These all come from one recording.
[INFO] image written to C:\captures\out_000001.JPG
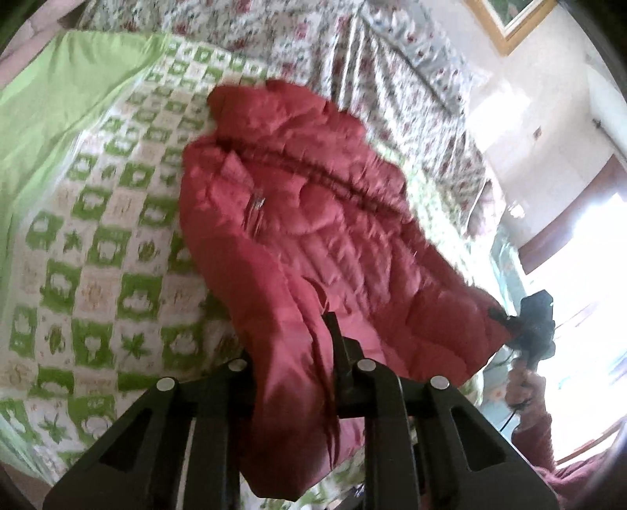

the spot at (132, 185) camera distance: 21.1 centimeters.
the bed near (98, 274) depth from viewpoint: 15.2 centimeters.
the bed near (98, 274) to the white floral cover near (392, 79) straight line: 77.6 centimeters.
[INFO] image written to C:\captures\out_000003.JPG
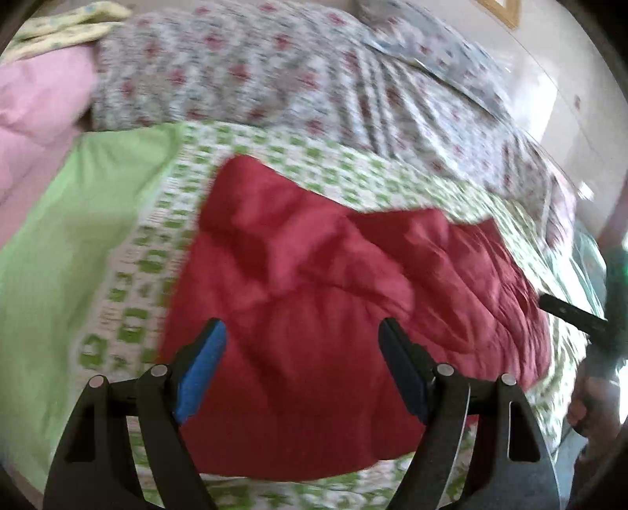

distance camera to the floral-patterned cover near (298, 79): 40.0 centimeters.
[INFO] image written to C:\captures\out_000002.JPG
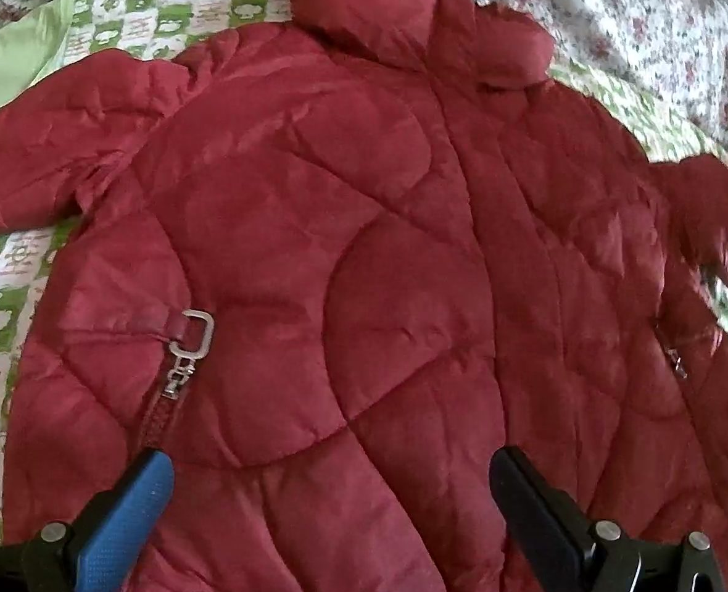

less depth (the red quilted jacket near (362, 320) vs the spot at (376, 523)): The spot at (376, 523).
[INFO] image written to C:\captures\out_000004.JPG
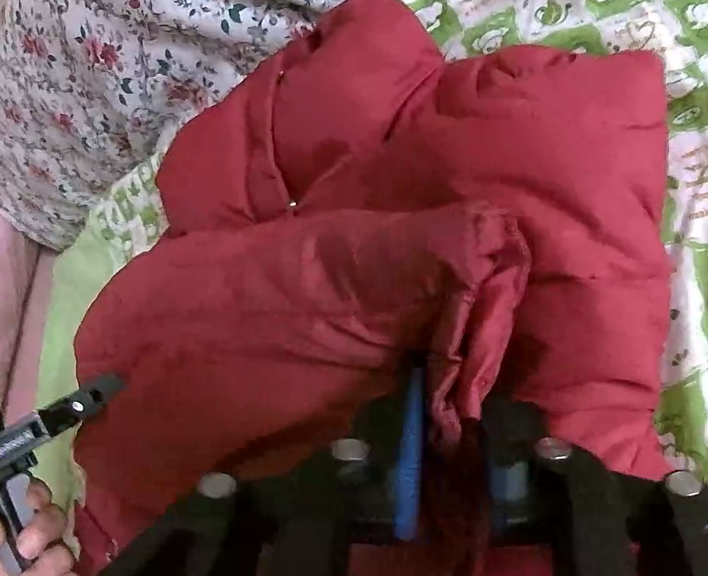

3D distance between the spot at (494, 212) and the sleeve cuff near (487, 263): 1.5 centimeters.
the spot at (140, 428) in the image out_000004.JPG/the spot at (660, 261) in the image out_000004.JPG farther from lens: The spot at (140, 428) in the image out_000004.JPG.
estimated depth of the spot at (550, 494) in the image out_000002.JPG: 7.3 centimeters.
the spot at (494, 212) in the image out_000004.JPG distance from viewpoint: 10.7 centimeters.
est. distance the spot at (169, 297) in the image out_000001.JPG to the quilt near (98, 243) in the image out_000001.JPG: 8.9 centimeters.
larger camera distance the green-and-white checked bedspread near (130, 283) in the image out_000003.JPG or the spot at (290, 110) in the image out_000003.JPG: The spot at (290, 110) in the image out_000003.JPG.
